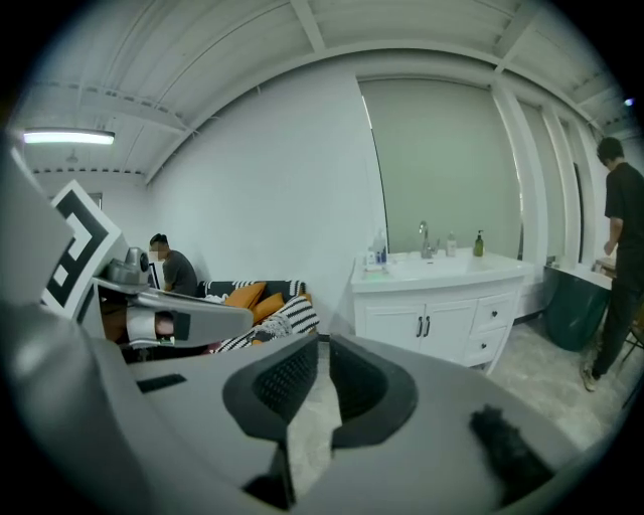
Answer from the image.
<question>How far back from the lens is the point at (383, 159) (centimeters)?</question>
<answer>About 107.8 cm</answer>
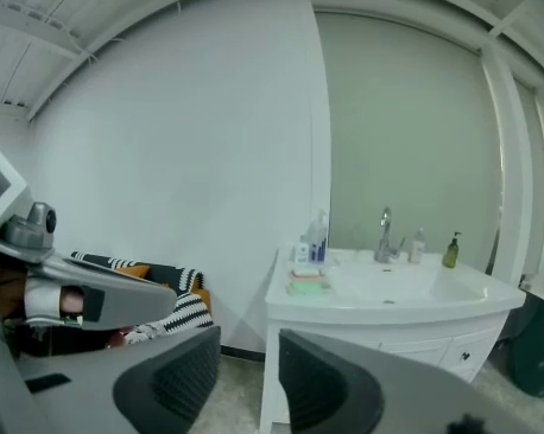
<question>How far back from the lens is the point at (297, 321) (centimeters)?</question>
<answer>About 41.4 cm</answer>
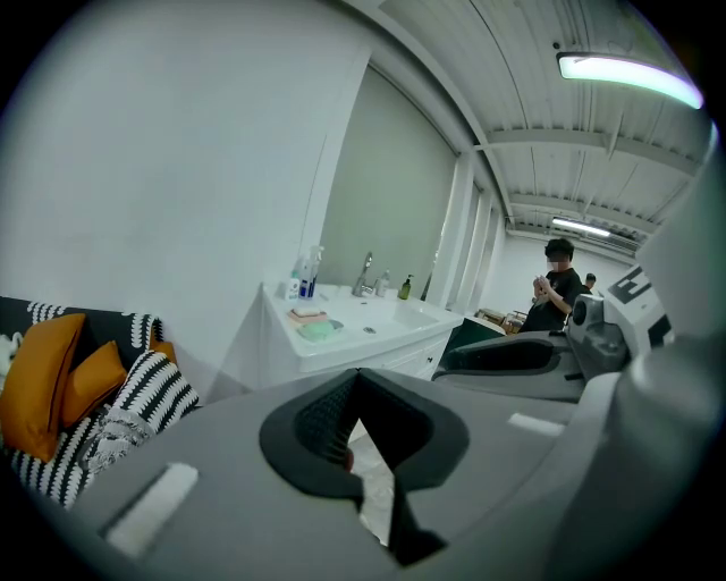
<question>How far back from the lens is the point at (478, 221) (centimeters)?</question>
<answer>About 253.1 cm</answer>
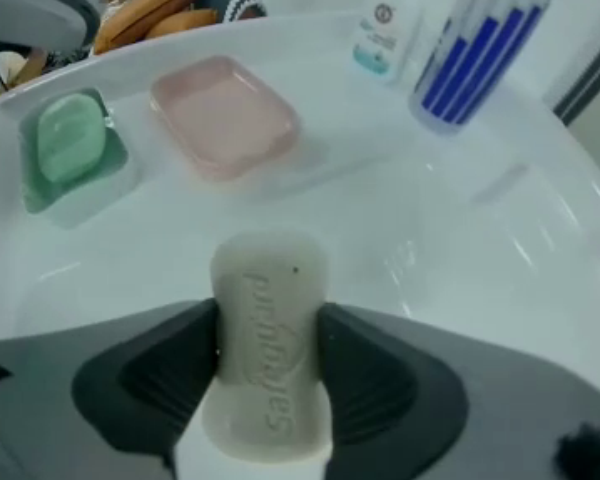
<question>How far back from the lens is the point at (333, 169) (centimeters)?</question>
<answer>About 17.8 cm</answer>
